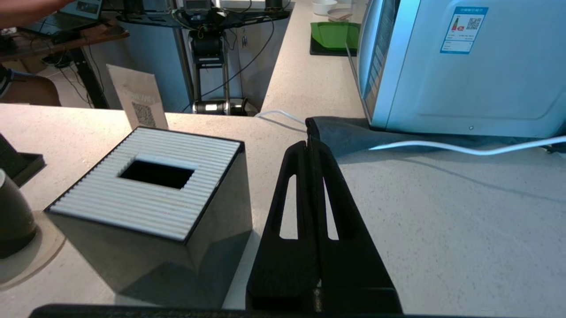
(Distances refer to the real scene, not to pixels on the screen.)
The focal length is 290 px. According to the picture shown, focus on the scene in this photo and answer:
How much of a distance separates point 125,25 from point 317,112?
1395 millimetres

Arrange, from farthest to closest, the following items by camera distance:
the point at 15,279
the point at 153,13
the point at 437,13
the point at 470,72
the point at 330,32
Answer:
the point at 153,13
the point at 330,32
the point at 470,72
the point at 437,13
the point at 15,279

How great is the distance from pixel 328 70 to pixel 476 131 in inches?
16.01

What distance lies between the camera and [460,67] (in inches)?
17.94

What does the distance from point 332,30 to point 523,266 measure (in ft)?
2.892

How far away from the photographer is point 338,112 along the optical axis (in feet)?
2.061

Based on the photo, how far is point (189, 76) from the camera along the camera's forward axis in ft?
5.414

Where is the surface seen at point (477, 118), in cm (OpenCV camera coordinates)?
(35.1, -7.4, 50.9)

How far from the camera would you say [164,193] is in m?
0.247

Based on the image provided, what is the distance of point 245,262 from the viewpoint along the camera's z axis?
360mm

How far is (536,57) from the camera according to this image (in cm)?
44.0

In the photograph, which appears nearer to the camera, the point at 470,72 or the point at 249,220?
the point at 249,220

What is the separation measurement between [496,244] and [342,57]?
25.86 inches

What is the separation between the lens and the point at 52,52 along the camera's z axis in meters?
1.076

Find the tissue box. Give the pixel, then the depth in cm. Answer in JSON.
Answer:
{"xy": [150, 199], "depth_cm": 24.2}

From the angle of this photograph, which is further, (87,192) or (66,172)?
(66,172)

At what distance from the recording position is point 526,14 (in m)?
0.404

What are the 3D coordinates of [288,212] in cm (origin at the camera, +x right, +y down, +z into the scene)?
(0.7, 7.6, 40.5)
